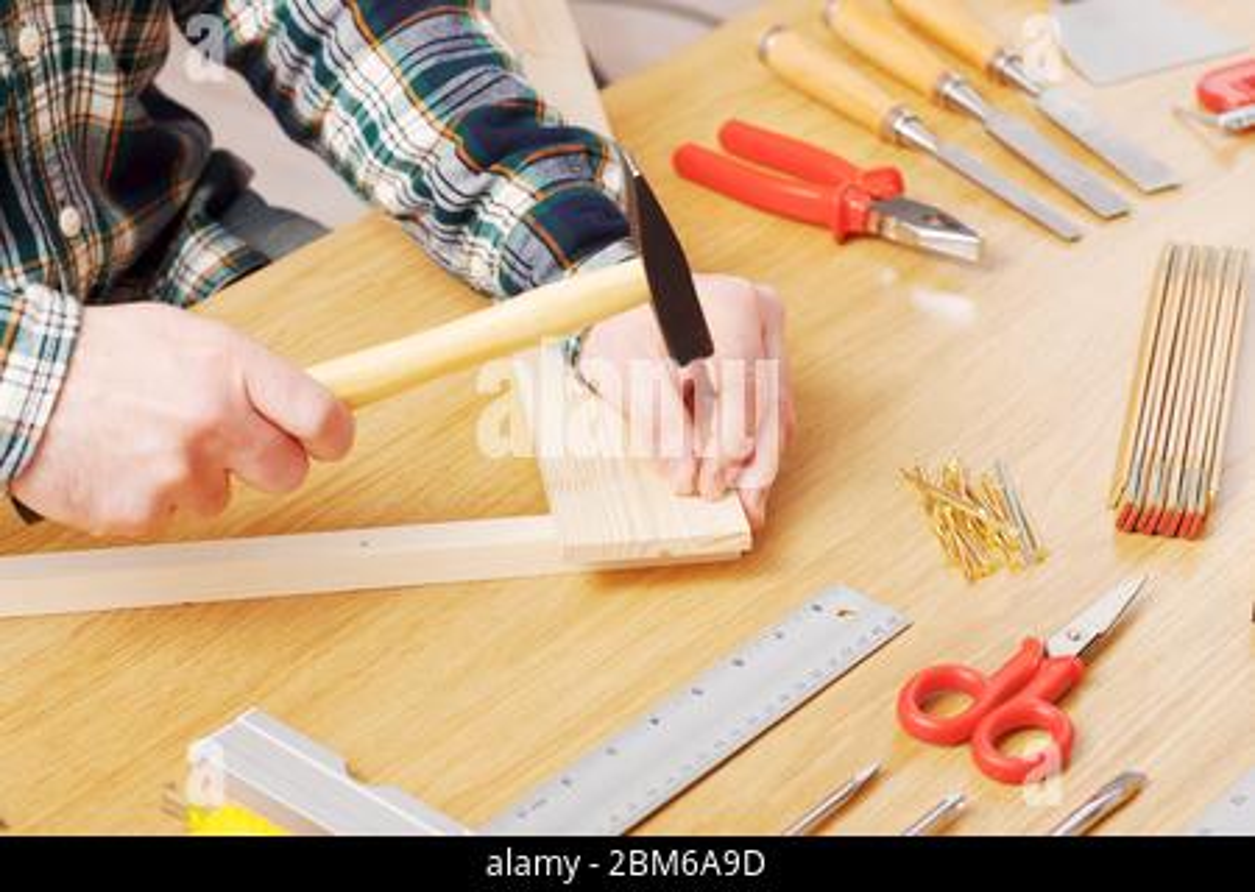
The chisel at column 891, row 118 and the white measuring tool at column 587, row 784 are 0.51 meters apart.
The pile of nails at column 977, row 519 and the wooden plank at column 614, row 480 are 0.16 meters apart.
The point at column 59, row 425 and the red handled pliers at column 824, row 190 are 0.43 meters apart.
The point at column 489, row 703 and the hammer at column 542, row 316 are 0.17 meters apart.
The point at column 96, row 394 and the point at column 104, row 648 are 0.11 meters apart.
